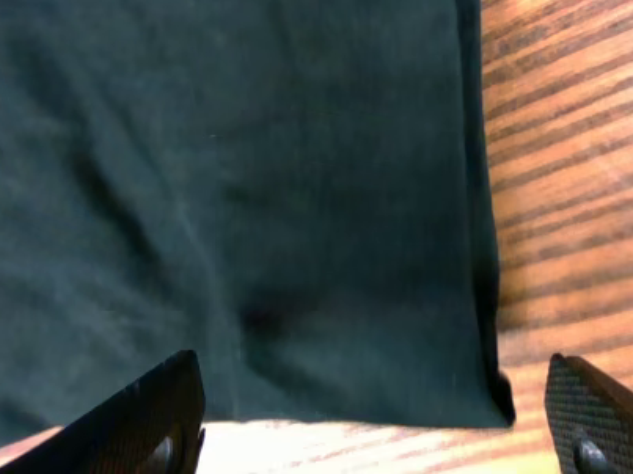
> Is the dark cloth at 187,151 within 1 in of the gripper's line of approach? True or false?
false
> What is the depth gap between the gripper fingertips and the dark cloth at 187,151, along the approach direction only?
1.7 cm
